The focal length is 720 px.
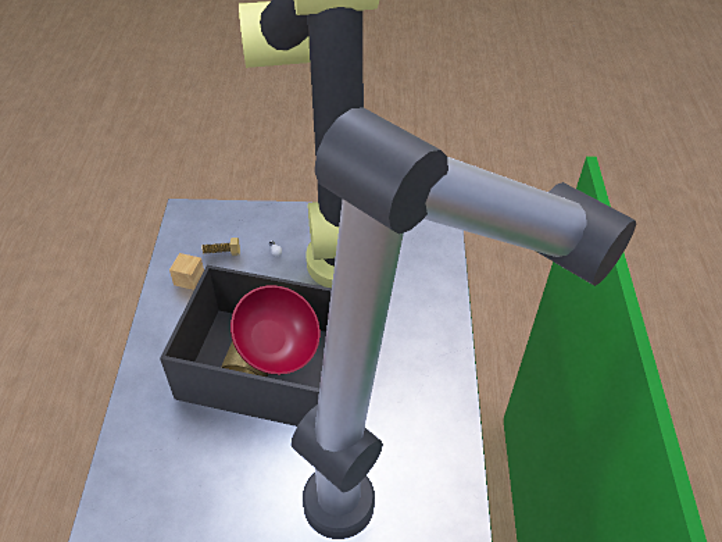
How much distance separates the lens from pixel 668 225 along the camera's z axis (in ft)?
8.988

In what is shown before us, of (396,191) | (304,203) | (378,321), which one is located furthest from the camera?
(304,203)

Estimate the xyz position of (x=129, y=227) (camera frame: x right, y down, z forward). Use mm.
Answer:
(-874, -165, 2709)

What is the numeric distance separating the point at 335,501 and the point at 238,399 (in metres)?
0.247

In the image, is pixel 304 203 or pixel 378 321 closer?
pixel 378 321

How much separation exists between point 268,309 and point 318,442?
1.091 ft

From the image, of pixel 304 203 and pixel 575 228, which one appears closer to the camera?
pixel 575 228

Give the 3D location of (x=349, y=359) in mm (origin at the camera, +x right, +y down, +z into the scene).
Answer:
(-13, 95, 774)

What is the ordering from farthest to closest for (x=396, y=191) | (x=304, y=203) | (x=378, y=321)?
(x=304, y=203), (x=378, y=321), (x=396, y=191)

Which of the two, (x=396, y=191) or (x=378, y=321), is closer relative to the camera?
(x=396, y=191)

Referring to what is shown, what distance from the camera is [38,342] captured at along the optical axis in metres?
2.350

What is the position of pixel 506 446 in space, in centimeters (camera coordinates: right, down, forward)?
(42.8, 51.8, 211.9)

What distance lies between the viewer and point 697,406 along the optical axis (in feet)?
7.276

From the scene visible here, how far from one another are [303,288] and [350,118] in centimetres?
60.1

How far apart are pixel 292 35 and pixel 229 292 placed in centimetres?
44.5

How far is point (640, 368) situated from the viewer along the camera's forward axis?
3.620 ft

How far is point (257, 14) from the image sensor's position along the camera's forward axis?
1.204 meters

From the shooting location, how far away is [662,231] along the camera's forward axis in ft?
8.923

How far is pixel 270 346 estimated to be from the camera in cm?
116.1

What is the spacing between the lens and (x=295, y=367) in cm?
113.2

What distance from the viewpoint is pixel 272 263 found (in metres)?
1.397

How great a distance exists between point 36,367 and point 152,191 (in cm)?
86.5

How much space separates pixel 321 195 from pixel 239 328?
27.5 centimetres
